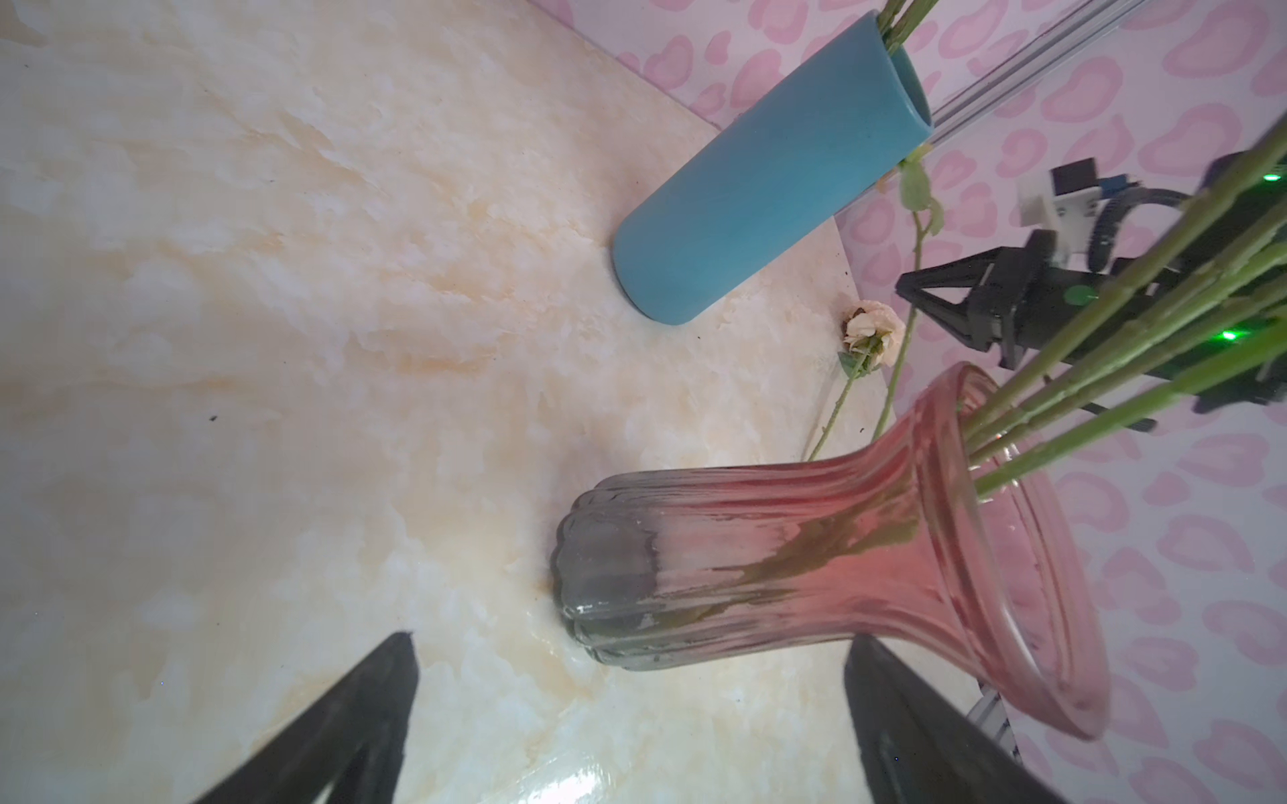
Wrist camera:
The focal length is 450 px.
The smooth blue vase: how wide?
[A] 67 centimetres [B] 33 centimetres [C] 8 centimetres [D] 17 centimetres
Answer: [C] 8 centimetres
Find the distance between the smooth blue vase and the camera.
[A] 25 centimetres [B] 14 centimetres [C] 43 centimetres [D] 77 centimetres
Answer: [A] 25 centimetres
